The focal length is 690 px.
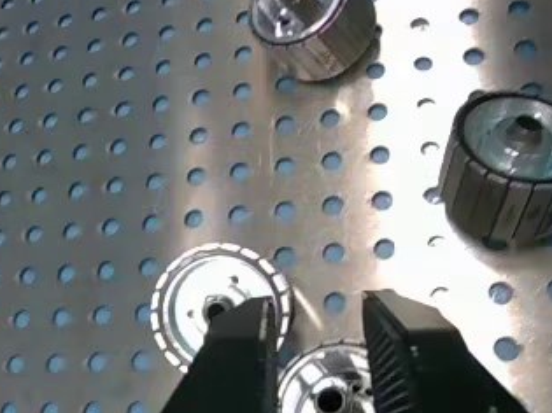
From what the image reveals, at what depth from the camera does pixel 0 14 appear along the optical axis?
1.010ft

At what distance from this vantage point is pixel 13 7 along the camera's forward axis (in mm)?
307

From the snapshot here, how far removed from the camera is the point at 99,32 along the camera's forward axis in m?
0.28

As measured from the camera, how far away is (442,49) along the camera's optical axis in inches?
8.86

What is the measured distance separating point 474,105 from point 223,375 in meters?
0.14

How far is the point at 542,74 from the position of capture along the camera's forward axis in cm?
21.1

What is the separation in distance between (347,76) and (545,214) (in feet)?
0.27

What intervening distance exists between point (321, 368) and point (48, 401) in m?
0.10

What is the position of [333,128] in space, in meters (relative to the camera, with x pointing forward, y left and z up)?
(0.226, -0.019, 0.025)

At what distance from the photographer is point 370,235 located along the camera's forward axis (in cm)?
20.7

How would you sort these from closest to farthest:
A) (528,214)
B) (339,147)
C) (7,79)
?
(528,214)
(339,147)
(7,79)

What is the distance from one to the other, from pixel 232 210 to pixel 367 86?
60mm

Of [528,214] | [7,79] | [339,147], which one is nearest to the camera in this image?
[528,214]

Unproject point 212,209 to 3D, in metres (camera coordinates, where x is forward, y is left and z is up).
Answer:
(0.229, 0.021, -0.001)

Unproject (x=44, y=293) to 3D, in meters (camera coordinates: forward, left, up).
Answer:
(0.242, 0.082, -0.031)

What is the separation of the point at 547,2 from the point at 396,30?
0.05m

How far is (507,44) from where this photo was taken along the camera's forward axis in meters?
0.22

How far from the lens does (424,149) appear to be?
0.22m

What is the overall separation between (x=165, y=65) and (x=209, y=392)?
0.676ft

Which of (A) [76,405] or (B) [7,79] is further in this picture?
(B) [7,79]

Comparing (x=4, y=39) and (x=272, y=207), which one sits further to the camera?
(x=4, y=39)

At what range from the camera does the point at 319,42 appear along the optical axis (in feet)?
0.72
